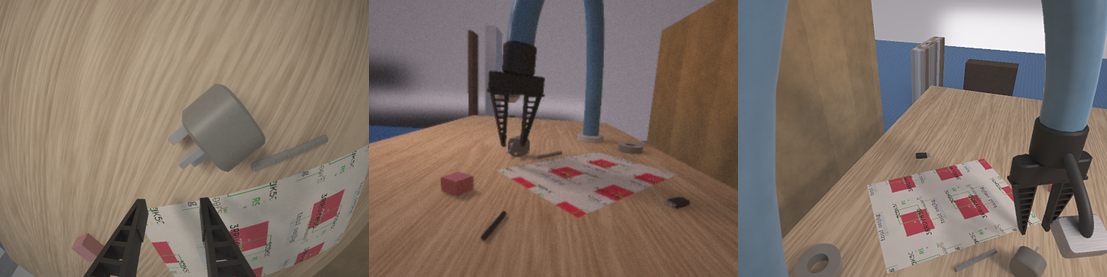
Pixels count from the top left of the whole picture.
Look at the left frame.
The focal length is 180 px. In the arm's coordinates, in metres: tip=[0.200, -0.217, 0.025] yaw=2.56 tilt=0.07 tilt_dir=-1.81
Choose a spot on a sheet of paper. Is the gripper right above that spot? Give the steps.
Sheet of paper: pixel (266, 219)
Spot straight below the gripper: (175, 178)
Error right in the image ~ 0.093 m
Error up in the image ~ -0.061 m
Image right, in the arm's axes = (cos(yaw), sin(yaw)) = (cos(2.56), sin(2.56)) = (-0.836, 0.549)
Image up, in the arm's axes = (-sin(yaw), cos(yaw)) = (-0.549, -0.836)
Move = error right * image right + error up * image up = 0.093 * (-0.836, 0.549) + (-0.061) * (-0.549, -0.836) = (-0.044, 0.102) m
New position = tip + move = (0.200, -0.217) + (-0.044, 0.102) = (0.156, -0.115) m
Distance to move = sqrt((-0.044)**2 + 0.102**2) = 0.111 m
Lined up (within 0.02 m)? 0.111 >= 0.02, so no
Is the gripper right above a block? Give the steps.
Block: pixel (87, 247)
Spot straight below the gripper: (175, 178)
Error right in the image ~ -0.113 m
Error up in the image ~ -0.094 m
Image right, in the arm's axes = (cos(yaw), sin(yaw)) = (cos(2.56), sin(2.56)) = (-0.836, 0.549)
Image up, in the arm's axes = (-sin(yaw), cos(yaw)) = (-0.549, -0.836)
Move = error right * image right + error up * image up = -0.113 * (-0.836, 0.549) + (-0.094) * (-0.549, -0.836) = (0.146, 0.017) m
New position = tip + move = (0.200, -0.217) + (0.146, 0.017) = (0.346, -0.200) m
Distance to move = sqrt(0.146**2 + 0.017**2) = 0.147 m
Lined up (within 0.02 m)? 0.147 >= 0.02, so no
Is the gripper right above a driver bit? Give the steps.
Driver bit: pixel (289, 153)
Spot straight below the gripper: (175, 178)
Error right in the image ~ 0.095 m
Error up in the image ~ 0.021 m
Image right, in the arm's axes = (cos(yaw), sin(yaw)) = (cos(2.56), sin(2.56)) = (-0.836, 0.549)
Image up, in the arm's axes = (-sin(yaw), cos(yaw)) = (-0.549, -0.836)
Move = error right * image right + error up * image up = 0.095 * (-0.836, 0.549) + 0.021 * (-0.549, -0.836) = (-0.091, 0.035) m
New position = tip + move = (0.200, -0.217) + (-0.091, 0.035) = (0.109, -0.182) m
Distance to move = sqrt((-0.091)**2 + 0.035**2) = 0.097 m
Lined up (within 0.02 m)? 0.097 >= 0.02, so no
